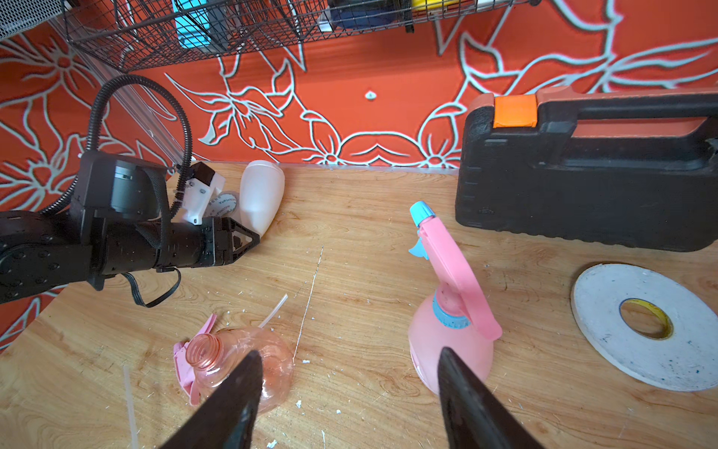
Does the pink bottle appear to the left or to the right of the white tape roll in the frame? -> left
Which way should someone move the black tool case at [583, 174] so it appears centred left-to-right in the photo, with the camera unchanged? -> left
which way from the jaws is the pink-and-blue nozzle in the image, right or left? -> right
Tell me whether the pink-and-blue nozzle has to head closer to the camera or farther from the camera to reach the white tape roll. -> farther
Judging by depth from the camera, is the black tool case at [583, 174] farther or closer than the pink-and-blue nozzle? -> farther
To place the white tape roll at the black tool case at [583, 174], would a person move it down or up in the picture? -> up
